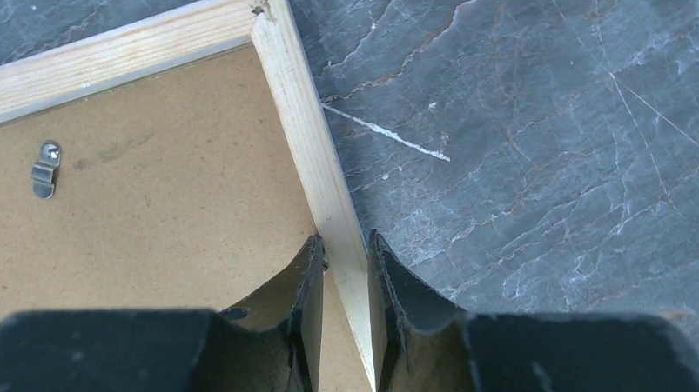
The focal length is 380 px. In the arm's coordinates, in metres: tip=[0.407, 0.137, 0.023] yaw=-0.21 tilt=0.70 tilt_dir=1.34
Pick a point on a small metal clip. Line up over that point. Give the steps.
Small metal clip: pixel (49, 160)
Where the gripper would land: (346, 237)
Offset right in the image ~ -0.119 m
Offset up in the image ~ 0.032 m
Image right, in the arm's axes = (cos(yaw), sin(yaw)) = (cos(-0.21), sin(-0.21)) = (0.978, -0.208)
Image up, in the arm's axes = (-sin(yaw), cos(yaw)) = (0.208, 0.978)
Move = offset right * image right + offset up * image up = -0.119 * (0.978, -0.208) + 0.032 * (0.208, 0.978) = (-0.110, 0.056) m
Goal = tip + move = (0.407, 0.137) + (-0.110, 0.056) = (0.297, 0.193) m
Distance to move = sqrt((-0.110)**2 + 0.056**2) = 0.123 m
Lined up to begin with (within 0.02 m)? 0.123 >= 0.02, so no
